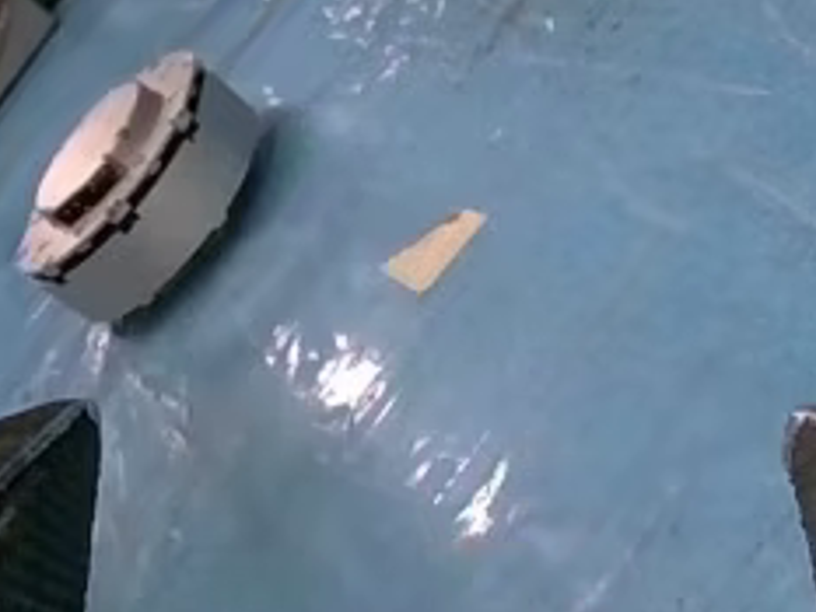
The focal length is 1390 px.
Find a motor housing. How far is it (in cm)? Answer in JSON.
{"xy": [127, 183], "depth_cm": 42.6}
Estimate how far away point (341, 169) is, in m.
0.402
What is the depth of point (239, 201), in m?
0.451
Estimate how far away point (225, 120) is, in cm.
43.5
